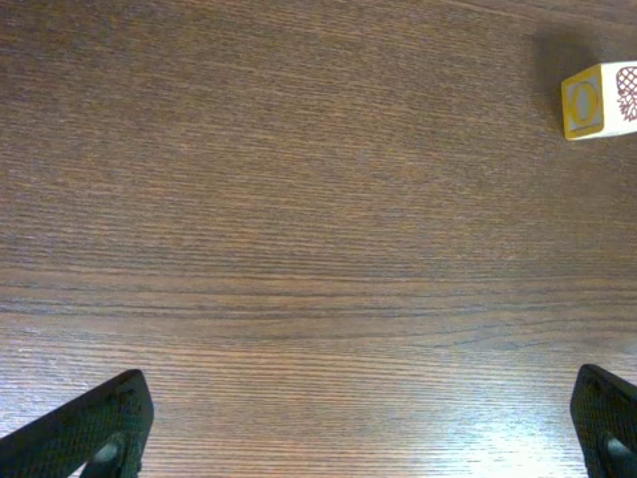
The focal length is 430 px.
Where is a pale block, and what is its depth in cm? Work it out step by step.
Pixel: (612, 98)
Edge pixels: (610, 62), (615, 134)
Size in pixels = √((615 − 610)² + (134 − 62)²) = 72 px
True size ≈ 3.1 cm
Distance from the camera = focal length × true size / size in pixels = 430 × 3.1 / 72 = 18.5 cm
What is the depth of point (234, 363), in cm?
20.5
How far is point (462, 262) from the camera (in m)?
0.218
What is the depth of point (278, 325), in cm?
20.7
